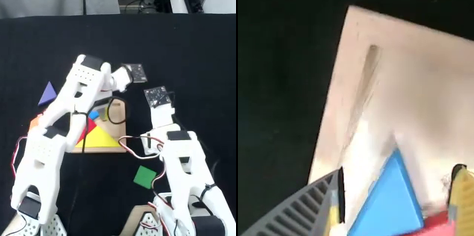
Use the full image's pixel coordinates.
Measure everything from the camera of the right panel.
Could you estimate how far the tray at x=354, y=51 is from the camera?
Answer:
11.2 cm.
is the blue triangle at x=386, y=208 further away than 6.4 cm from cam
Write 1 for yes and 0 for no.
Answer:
1
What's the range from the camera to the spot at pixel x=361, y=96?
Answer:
12.3 cm.
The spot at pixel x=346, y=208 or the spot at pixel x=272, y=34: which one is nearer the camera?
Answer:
The spot at pixel x=272, y=34.
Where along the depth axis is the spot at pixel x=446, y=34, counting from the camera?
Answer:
11.3 cm.
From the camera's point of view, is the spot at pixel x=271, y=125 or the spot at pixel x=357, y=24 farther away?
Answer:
The spot at pixel x=271, y=125.
